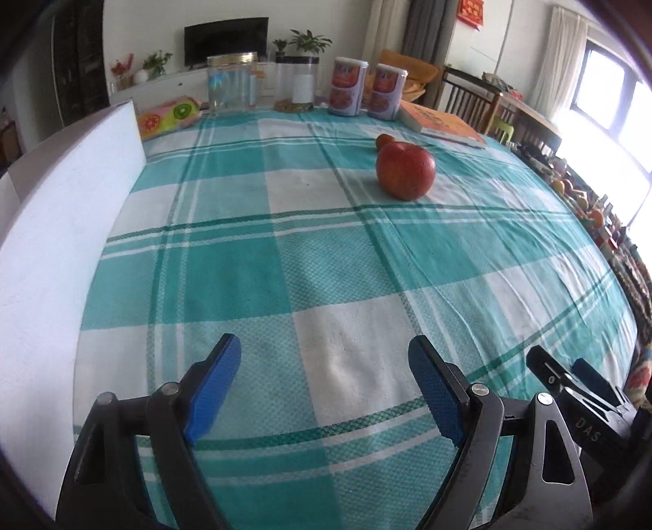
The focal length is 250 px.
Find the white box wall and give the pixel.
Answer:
[53, 228]

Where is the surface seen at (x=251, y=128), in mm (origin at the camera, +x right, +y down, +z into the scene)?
(-114, -224, 344)

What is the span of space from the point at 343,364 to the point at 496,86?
214.5 centimetres

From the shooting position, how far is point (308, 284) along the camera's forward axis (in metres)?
0.18

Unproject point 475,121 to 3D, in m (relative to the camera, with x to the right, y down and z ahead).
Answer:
(1.297, -1.263, 1.573)

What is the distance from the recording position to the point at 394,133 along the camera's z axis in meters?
0.40

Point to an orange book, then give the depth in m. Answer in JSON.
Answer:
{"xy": [442, 124], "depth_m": 0.436}

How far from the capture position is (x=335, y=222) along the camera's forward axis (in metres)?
0.22

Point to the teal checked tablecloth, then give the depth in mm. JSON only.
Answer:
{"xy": [326, 265], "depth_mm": 189}

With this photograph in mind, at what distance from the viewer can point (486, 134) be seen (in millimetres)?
1463

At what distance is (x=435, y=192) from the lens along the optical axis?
10.94 inches

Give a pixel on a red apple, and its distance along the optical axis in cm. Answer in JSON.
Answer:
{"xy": [406, 170], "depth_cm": 22.4}

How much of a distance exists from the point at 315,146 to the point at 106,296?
0.30 metres

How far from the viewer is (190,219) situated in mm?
205

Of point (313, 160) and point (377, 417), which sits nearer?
point (377, 417)

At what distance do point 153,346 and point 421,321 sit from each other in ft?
0.61

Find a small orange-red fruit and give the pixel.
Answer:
[384,140]

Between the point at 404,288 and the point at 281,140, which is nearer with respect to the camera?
the point at 404,288

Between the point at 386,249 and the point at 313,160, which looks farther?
the point at 313,160

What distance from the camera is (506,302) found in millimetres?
187

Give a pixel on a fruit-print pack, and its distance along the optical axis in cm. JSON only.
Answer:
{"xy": [169, 116], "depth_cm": 31.2}

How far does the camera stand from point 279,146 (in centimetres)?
30.7

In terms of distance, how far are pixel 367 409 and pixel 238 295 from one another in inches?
4.34
